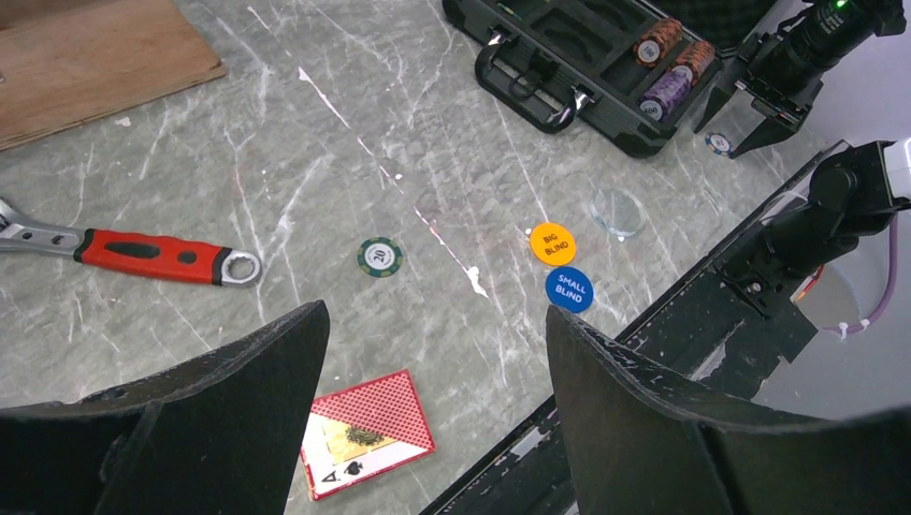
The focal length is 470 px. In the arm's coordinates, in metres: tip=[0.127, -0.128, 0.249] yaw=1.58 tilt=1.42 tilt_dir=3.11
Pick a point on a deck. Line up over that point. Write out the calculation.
Deck: at (367, 431)
Where the gripper would land: (371, 431)
Gap right in the picture ≈ -0.003 m
Gap up in the picture ≈ 0.000 m
Picture right, in the arm's axes = (cos(yaw), sin(yaw)) = (cos(1.58), sin(1.58)) = (-0.009, 1.000)
Picture up, in the arm's axes = (-sin(yaw), cos(yaw)) = (-1.000, -0.009)
Move = gap right × picture right + gap up × picture up = -0.003 × (-0.009, 1.000) + 0.000 × (-1.000, -0.009) = (0.000, -0.003) m
Target = tip + move = (0.127, -0.128) + (0.000, -0.003) = (0.127, -0.131) m
Distance to move = √(0.000² + (-0.003)²) = 0.003 m
Lined up already (within 0.02 m)? 0.003 < 0.02, so yes
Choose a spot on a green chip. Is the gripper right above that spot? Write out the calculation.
Green chip: at (381, 256)
Where the gripper would land: (371, 431)
Gap right in the picture ≈ -0.004 m
Gap up in the picture ≈ 0.154 m
Picture right, in the arm's axes = (cos(yaw), sin(yaw)) = (cos(1.58), sin(1.58)) = (-0.009, 1.000)
Picture up, in the arm's axes = (-sin(yaw), cos(yaw)) = (-1.000, -0.009)
Move = gap right × picture right + gap up × picture up = -0.004 × (-0.009, 1.000) + 0.154 × (-1.000, -0.009) = (-0.154, -0.005) m
Target = tip + move = (0.127, -0.128) + (-0.154, -0.005) = (-0.027, -0.133) m
Distance to move = √((-0.154)² + (-0.005)²) = 0.154 m
Lined up (within 0.02 m)? 0.154 ≥ 0.02, so no
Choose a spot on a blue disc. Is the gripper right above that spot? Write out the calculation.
Blue disc: at (567, 289)
Where the gripper would land: (371, 431)
Gap right in the picture ≈ 0.175 m
Gap up in the picture ≈ 0.141 m
Picture right, in the arm's axes = (cos(yaw), sin(yaw)) = (cos(1.58), sin(1.58)) = (-0.009, 1.000)
Picture up, in the arm's axes = (-sin(yaw), cos(yaw)) = (-1.000, -0.009)
Move = gap right × picture right + gap up × picture up = 0.175 × (-0.009, 1.000) + 0.141 × (-1.000, -0.009) = (-0.143, 0.174) m
Target = tip + move = (0.127, -0.128) + (-0.143, 0.174) = (-0.016, 0.046) m
Distance to move = √((-0.143)² + 0.174²) = 0.225 m
Lined up (within 0.02 m)? 0.225 ≥ 0.02, so no
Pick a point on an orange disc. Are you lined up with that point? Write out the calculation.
Orange disc: at (551, 244)
Where the gripper would land: (371, 431)
Gap right in the picture ≈ 0.164 m
Gap up in the picture ≈ 0.191 m
Picture right, in the arm's axes = (cos(yaw), sin(yaw)) = (cos(1.58), sin(1.58)) = (-0.009, 1.000)
Picture up, in the arm's axes = (-sin(yaw), cos(yaw)) = (-1.000, -0.009)
Move = gap right × picture right + gap up × picture up = 0.164 × (-0.009, 1.000) + 0.191 × (-1.000, -0.009) = (-0.192, 0.162) m
Target = tip + move = (0.127, -0.128) + (-0.192, 0.162) = (-0.065, 0.034) m
Distance to move = √((-0.192)² + 0.162²) = 0.251 m
Lined up (within 0.02 m)? 0.251 ≥ 0.02, so no
